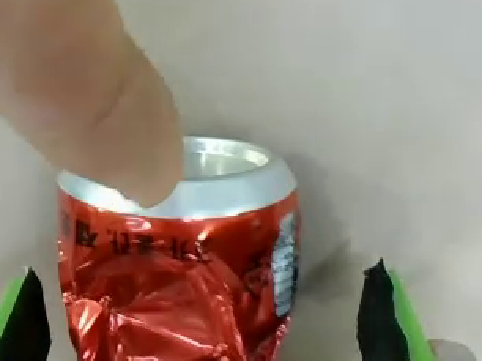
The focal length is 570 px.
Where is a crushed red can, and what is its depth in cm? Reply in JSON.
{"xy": [180, 289], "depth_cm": 11.0}
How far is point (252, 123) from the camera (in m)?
0.15
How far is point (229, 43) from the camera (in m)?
0.14
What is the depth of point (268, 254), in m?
0.11
